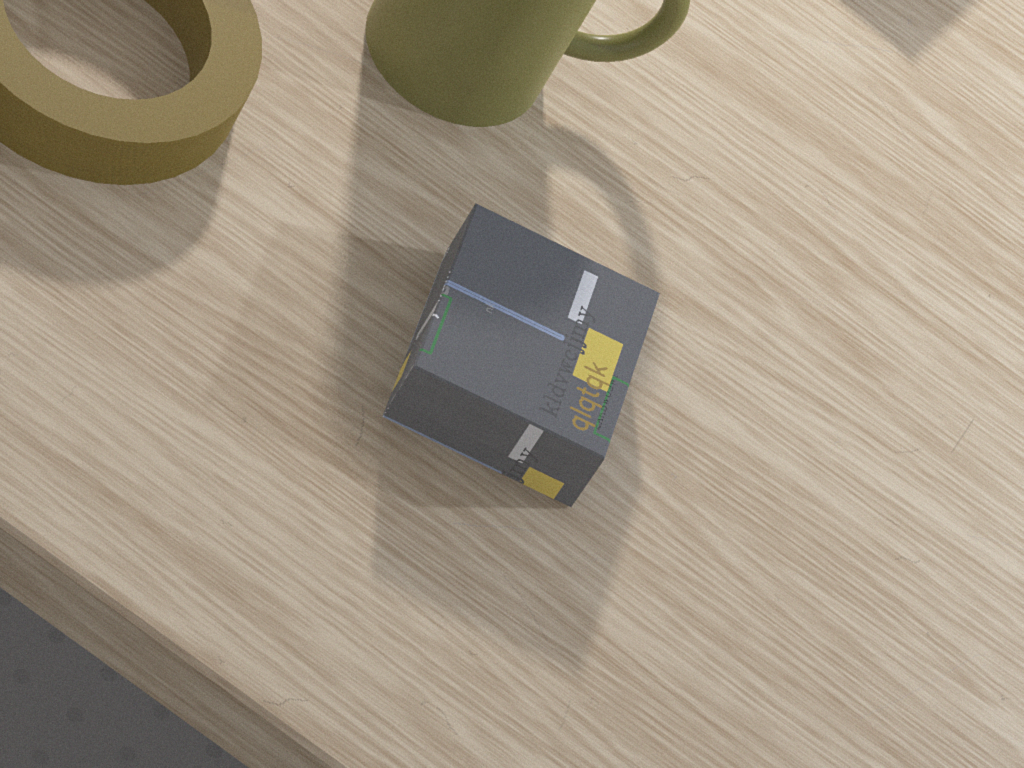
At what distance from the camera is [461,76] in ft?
5.398

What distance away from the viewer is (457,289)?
1576 mm

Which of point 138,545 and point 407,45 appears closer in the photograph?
point 138,545

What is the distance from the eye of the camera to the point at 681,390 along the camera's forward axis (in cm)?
163.1

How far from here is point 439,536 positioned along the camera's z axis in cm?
155.1

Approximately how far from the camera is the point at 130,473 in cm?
151.7

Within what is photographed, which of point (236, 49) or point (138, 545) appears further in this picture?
point (236, 49)

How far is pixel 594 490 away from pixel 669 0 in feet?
0.624

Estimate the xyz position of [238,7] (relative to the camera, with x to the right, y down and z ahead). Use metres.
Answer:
(-0.096, -0.132, 1.624)

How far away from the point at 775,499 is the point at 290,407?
0.591 feet

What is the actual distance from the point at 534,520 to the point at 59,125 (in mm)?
209

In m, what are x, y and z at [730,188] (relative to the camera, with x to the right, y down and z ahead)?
(0.080, -0.072, 1.699)

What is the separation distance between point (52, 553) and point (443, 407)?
5.99 inches

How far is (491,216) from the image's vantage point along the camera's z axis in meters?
1.602

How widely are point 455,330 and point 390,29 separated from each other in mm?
143

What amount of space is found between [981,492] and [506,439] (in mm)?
196

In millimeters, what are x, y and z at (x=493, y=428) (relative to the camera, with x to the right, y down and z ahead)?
(-6, 15, 1561)

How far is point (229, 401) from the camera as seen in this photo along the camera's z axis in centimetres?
155.1

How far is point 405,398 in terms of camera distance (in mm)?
1561

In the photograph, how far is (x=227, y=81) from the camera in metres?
1.602
